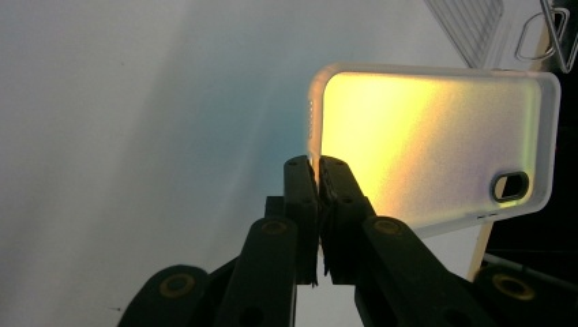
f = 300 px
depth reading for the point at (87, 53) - 122 millimeters
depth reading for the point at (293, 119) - 185 millimeters
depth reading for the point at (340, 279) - 76 millimeters
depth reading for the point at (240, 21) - 158 millimeters
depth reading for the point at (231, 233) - 170 millimeters
